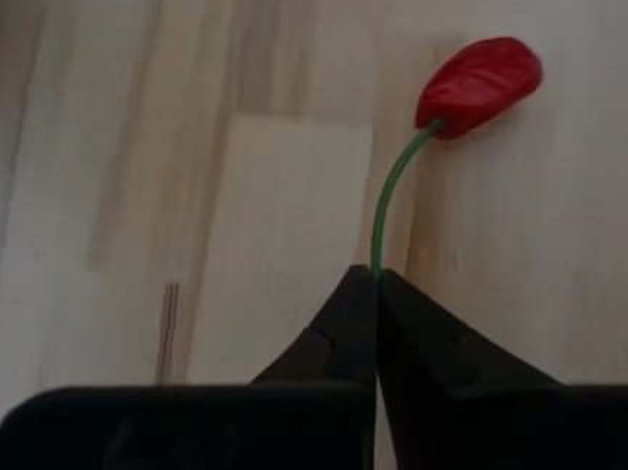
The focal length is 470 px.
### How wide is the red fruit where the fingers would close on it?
18 mm

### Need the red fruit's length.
31 mm

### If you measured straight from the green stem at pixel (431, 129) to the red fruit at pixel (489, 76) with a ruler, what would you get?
18 mm

